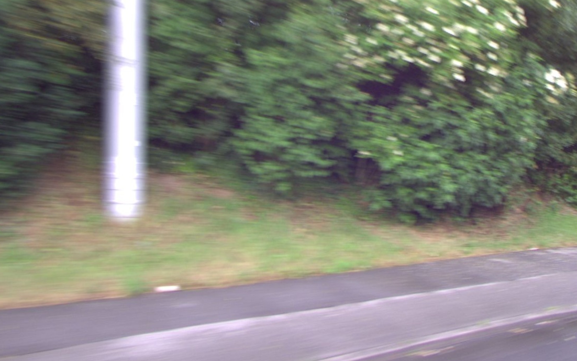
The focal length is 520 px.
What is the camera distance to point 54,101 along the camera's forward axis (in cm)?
699

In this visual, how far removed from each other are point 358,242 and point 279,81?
2.62 meters

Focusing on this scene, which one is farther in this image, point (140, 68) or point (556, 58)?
point (556, 58)

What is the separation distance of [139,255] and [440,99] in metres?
5.18

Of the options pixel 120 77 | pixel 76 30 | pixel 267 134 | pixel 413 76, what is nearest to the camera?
pixel 76 30

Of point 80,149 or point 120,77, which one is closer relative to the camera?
point 120,77

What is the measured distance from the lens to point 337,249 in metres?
7.25

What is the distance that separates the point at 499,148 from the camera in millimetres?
8658

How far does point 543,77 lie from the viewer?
826 centimetres

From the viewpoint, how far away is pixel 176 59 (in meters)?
7.91

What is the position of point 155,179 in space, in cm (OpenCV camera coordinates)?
(-203, -1, 820)

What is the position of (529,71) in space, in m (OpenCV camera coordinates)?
(4.10, -1.78, 8.50)

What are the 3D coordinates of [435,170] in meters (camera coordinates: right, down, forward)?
(2.33, -0.15, 8.04)

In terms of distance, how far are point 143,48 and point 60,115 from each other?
1.43 m

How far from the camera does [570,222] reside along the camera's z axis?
34.7ft

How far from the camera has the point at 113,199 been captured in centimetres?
730

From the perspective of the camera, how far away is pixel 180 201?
7809 millimetres

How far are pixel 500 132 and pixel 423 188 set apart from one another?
5.12 ft

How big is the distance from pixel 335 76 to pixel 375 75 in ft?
2.60

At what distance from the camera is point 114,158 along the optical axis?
23.7 feet

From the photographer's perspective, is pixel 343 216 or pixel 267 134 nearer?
pixel 267 134

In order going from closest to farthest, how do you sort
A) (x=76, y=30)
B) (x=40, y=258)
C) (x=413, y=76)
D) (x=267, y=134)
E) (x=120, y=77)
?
(x=40, y=258) < (x=76, y=30) < (x=120, y=77) < (x=267, y=134) < (x=413, y=76)

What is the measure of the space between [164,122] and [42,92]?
1.92 meters
